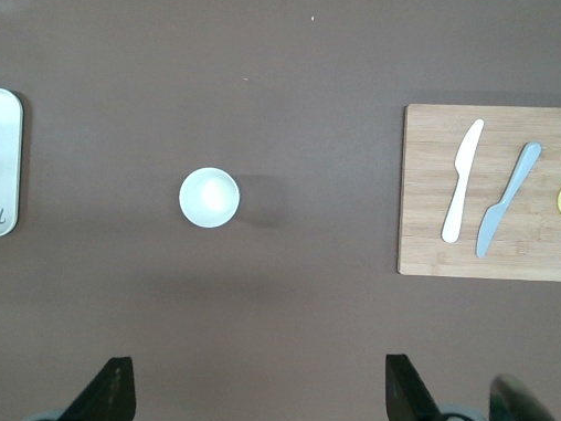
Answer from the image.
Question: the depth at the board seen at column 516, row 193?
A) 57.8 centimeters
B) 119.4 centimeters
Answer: A

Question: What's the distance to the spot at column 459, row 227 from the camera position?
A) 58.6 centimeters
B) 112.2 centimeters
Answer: A

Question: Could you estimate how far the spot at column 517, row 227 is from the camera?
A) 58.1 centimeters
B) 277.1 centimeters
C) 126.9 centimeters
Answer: A

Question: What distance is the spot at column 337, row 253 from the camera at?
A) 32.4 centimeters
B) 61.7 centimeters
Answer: B

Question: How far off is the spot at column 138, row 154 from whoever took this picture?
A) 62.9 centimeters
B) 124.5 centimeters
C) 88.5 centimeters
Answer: A

